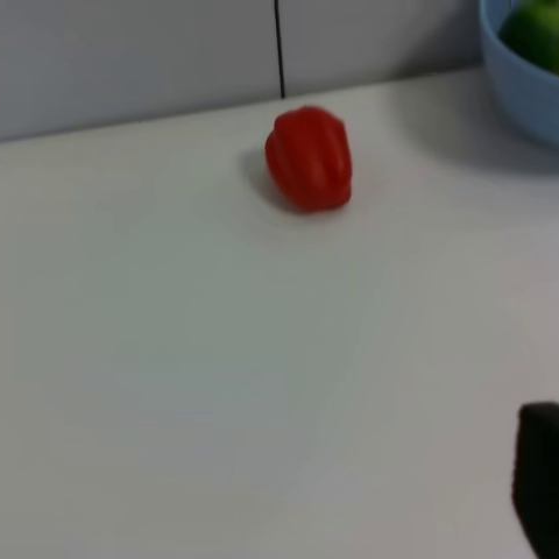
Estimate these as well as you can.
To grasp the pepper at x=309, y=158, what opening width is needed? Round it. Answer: ~6 cm
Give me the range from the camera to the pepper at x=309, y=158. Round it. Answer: ~54 cm
